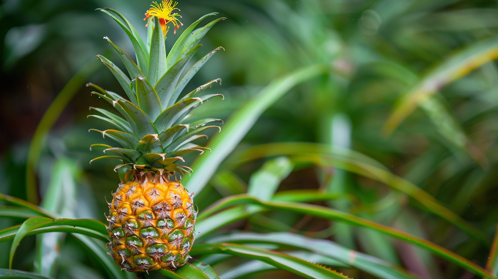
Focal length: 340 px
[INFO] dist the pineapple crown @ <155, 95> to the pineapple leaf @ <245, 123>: 20.1 centimetres
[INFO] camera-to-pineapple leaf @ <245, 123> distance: 49.8 centimetres
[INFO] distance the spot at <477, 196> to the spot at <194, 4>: 67.5 centimetres
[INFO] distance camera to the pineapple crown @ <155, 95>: 31.5 centimetres
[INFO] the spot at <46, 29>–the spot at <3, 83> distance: 12.3 centimetres
